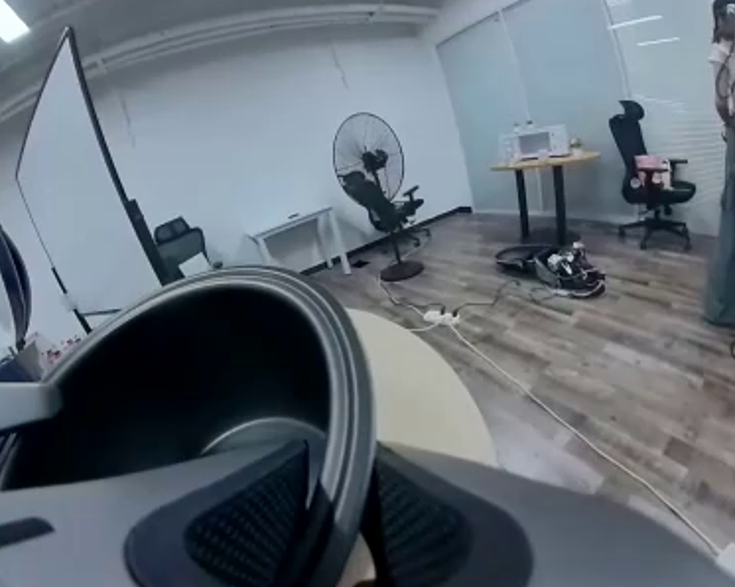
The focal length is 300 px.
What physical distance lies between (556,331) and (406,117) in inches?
122.55

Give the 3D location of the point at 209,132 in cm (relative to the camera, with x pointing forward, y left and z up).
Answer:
(249.8, 154.3, 162.0)

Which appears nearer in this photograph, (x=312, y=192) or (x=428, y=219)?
(x=312, y=192)

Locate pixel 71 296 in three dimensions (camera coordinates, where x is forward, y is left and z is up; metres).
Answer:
(1.143, 1.566, -0.012)

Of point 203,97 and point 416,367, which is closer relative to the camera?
point 416,367

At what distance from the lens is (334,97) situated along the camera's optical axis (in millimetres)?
2996

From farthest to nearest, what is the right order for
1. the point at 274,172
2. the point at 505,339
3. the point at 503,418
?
the point at 274,172, the point at 505,339, the point at 503,418

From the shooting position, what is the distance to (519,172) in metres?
2.430

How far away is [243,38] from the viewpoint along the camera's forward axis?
2391 millimetres

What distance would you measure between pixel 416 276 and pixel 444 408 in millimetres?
2254

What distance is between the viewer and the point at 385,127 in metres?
2.101

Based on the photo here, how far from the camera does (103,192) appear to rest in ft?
2.074

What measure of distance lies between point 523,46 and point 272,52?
2.612 m

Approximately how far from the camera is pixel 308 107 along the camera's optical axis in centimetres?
289.4

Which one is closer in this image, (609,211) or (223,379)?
(223,379)

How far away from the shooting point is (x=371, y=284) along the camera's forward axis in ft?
8.615

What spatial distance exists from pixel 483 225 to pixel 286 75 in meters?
2.765

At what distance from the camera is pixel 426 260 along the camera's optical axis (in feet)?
9.188

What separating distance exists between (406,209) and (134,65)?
3.220 meters

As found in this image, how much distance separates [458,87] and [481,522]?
14.140ft

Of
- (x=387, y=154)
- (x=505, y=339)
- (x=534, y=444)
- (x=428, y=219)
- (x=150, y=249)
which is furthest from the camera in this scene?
(x=428, y=219)

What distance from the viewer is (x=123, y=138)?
2118mm

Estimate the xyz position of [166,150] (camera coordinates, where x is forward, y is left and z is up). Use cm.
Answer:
(234.4, 193.0, 141.4)
